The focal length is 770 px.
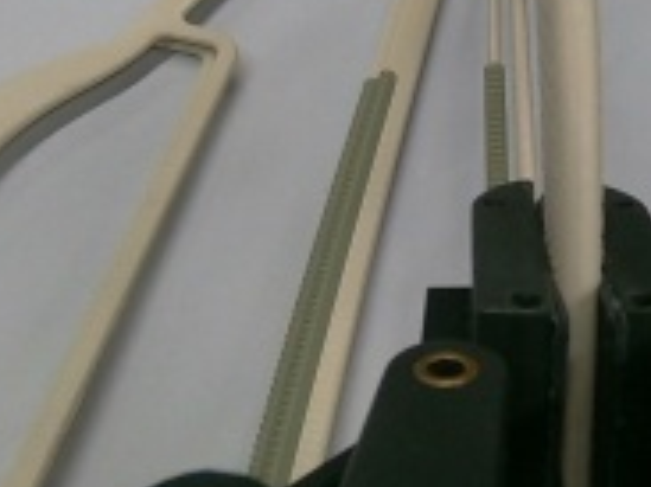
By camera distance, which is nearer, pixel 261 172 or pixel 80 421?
pixel 80 421

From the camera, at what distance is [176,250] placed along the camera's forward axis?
222mm

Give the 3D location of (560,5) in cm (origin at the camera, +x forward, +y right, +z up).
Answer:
(7.6, 2.4, 2.5)

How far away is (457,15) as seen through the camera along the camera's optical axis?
0.28 m

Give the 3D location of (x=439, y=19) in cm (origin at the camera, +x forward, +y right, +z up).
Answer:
(27.3, 4.1, 8.1)

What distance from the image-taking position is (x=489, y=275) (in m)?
0.08

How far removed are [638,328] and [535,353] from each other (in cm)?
1.1

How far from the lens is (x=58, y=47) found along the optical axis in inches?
10.30

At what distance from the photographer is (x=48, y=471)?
0.19 m

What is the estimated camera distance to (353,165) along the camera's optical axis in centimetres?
23.5

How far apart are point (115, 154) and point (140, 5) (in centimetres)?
6.5

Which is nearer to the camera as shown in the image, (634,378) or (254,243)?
(634,378)

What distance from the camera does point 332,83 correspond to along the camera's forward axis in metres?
0.26

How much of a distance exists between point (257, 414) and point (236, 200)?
2.52 inches

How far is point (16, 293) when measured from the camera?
21.5 cm

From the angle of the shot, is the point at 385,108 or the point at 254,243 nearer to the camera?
the point at 254,243

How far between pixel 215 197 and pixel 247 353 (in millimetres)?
50
